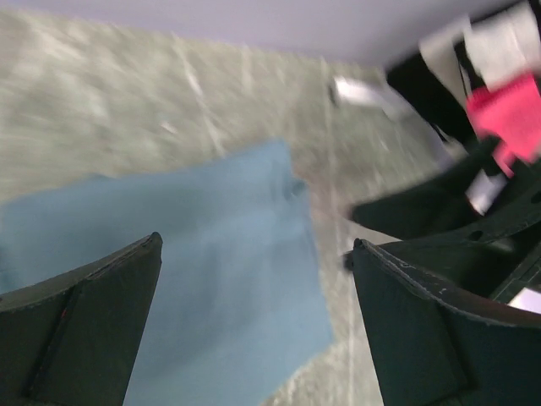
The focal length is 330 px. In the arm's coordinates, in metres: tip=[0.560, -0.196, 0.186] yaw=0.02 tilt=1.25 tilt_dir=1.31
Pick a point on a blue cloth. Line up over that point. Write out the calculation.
Blue cloth: pixel (239, 316)
Where the gripper would land: (132, 264)
Error right in the picture ≈ 0.112 m
Error up in the picture ≈ -0.042 m
Picture right, in the arm's axes = (cos(yaw), sin(yaw)) = (cos(0.02), sin(0.02)) = (1.000, 0.020)
Picture up, in the arm's axes = (-sin(yaw), cos(yaw)) = (-0.020, 1.000)
Move = error right · picture right + error up · picture up = 0.112 · (1.000, 0.020) + (-0.042) · (-0.020, 1.000) = (0.113, -0.040) m
Goal = tip + move = (0.560, -0.196) + (0.113, -0.040) = (0.673, -0.236) m
Distance to move = √(0.113² + (-0.040)²) = 0.120 m
Lined up to begin with (within 0.02 m)? 0.120 ≥ 0.02, so no
